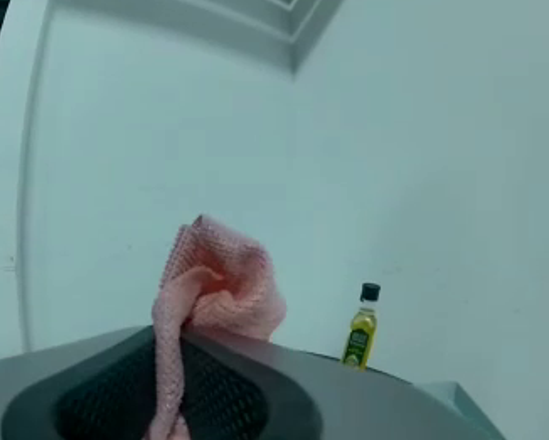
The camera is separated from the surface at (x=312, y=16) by 0.937 metres.
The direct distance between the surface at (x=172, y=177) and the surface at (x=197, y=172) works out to 0.089 metres.
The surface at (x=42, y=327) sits 0.478 metres from the camera.
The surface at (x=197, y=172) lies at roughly 0.772 metres from the camera.
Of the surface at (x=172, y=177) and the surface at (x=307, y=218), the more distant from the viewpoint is the surface at (x=307, y=218).
